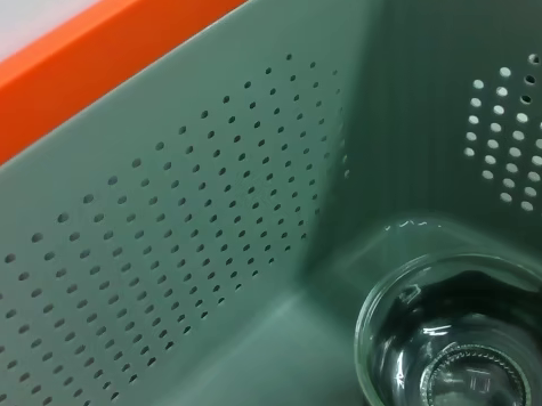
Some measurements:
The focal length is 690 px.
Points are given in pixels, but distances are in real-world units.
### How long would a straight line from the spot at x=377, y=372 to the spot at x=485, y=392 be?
Around 47 mm, point to point.

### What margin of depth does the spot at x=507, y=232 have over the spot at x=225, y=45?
by 106 mm

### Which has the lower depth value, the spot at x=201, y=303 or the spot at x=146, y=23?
The spot at x=146, y=23, by the look of it.

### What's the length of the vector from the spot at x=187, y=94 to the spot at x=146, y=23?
Roughly 31 mm.

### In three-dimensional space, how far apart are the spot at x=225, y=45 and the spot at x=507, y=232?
179 mm or so.

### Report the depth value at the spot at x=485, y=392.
Maybe 259 mm.

